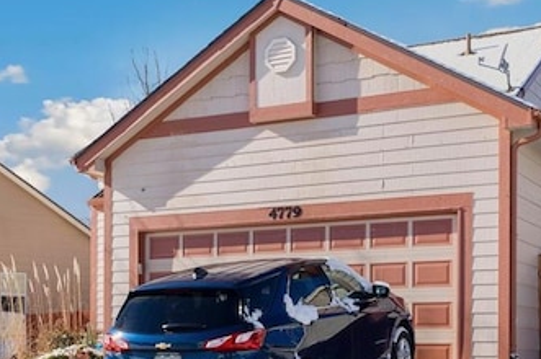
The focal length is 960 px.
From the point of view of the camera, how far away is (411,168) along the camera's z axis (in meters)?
13.6

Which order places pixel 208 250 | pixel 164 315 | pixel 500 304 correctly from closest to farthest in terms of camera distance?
pixel 164 315 < pixel 500 304 < pixel 208 250

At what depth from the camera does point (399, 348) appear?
11.6 metres

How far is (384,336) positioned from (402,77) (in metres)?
4.28

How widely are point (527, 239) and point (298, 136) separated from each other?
3593mm

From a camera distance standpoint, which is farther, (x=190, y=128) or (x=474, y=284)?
(x=190, y=128)

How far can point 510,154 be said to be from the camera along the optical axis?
1294 centimetres

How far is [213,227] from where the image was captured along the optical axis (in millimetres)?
15049

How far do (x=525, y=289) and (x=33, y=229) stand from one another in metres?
19.2

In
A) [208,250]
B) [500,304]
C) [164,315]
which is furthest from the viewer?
[208,250]

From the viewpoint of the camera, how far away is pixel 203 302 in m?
9.20

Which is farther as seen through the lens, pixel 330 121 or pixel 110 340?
pixel 330 121

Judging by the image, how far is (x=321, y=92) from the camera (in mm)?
14416

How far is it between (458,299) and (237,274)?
14.4 feet

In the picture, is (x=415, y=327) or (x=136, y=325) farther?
(x=415, y=327)

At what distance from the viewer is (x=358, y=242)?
13898 millimetres

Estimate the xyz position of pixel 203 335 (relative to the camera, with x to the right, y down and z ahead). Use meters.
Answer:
(-0.62, 1.46, 8.92)

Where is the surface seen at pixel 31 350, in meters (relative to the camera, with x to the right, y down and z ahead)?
(-4.38, 3.13, 17.33)

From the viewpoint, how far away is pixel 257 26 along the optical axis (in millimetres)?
14854

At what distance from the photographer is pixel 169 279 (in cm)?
996

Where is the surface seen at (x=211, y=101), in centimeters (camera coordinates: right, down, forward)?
(-94, -123, 1532)

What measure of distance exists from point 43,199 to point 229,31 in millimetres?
16007

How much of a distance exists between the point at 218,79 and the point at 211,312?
684 centimetres
